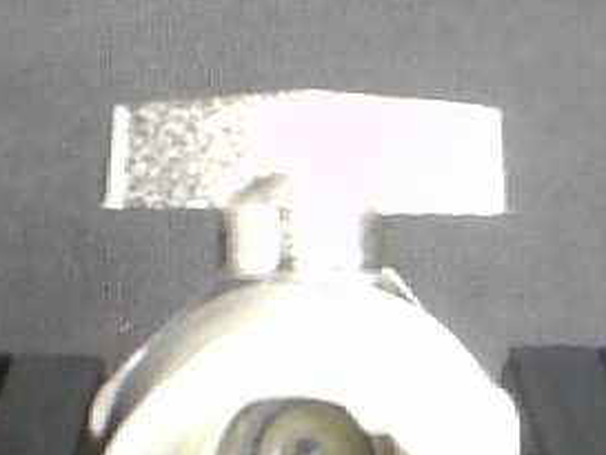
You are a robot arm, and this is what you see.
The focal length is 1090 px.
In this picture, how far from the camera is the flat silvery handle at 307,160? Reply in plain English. Along the camera's viewing axis, the flat silvery handle at 307,160 is 0.116 metres out.
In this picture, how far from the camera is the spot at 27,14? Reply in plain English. Along the camera's viewing axis, the spot at 27,14 is 0.557 metres out.
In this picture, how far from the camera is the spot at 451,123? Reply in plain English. Along the camera's viewing axis, the spot at 451,123 is 0.125 metres out.
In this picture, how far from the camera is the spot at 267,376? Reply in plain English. Along the camera's viewing axis, the spot at 267,376 is 0.101 metres out.
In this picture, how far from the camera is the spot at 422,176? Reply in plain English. Along the camera's viewing axis, the spot at 422,176 is 0.122 metres out.
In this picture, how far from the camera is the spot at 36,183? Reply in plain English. Along the camera's viewing axis, the spot at 36,183 is 0.511 metres out.
